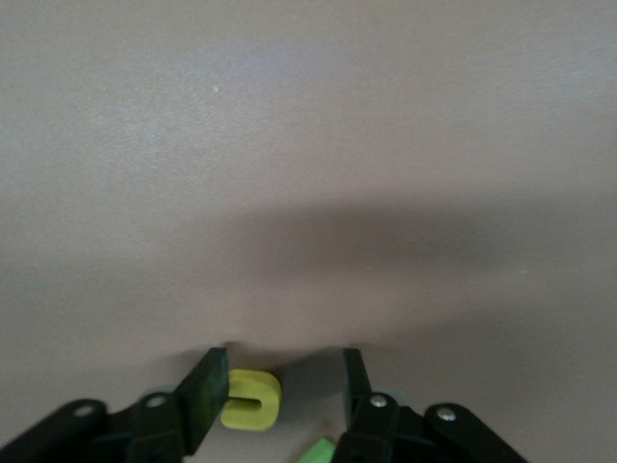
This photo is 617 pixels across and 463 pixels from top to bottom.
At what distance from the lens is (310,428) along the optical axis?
166mm

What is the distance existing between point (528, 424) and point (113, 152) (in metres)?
0.21

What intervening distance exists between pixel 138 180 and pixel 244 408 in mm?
104

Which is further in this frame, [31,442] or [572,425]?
[572,425]

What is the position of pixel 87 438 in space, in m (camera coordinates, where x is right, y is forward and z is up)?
(-0.058, 0.097, -0.054)

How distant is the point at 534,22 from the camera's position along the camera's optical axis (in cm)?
14.3

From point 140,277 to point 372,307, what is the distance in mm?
99

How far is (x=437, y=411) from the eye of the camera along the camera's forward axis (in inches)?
4.25

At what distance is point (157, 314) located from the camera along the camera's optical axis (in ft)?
0.53

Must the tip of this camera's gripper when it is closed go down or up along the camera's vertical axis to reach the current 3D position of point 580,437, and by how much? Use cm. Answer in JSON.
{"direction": "down", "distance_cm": 3.2}

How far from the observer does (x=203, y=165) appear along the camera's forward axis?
15.1 centimetres

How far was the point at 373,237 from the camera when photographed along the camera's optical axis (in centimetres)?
15.5

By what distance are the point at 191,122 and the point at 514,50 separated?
0.13m

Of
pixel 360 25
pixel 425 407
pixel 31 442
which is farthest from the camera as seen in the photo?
pixel 425 407

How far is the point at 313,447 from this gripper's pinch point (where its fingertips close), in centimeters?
3.8

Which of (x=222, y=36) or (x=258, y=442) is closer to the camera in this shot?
(x=222, y=36)

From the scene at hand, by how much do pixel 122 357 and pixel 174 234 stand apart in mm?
60

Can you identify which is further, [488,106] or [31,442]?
[488,106]

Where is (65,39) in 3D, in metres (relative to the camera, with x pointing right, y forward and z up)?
(-0.097, 0.146, 0.076)

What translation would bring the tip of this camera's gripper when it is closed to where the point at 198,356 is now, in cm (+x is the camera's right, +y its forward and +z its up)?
(-3.8, -0.2, 0.6)

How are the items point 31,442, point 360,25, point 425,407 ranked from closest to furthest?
point 31,442
point 360,25
point 425,407

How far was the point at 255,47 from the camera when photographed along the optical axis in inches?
5.71

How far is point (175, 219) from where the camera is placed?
0.15 meters

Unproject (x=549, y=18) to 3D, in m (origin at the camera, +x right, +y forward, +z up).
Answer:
(0.092, 0.143, 0.083)

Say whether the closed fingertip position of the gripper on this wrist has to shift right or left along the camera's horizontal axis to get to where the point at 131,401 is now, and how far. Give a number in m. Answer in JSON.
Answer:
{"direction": "left", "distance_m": 0.070}

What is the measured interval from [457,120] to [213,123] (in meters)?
0.10

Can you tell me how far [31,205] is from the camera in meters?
0.15
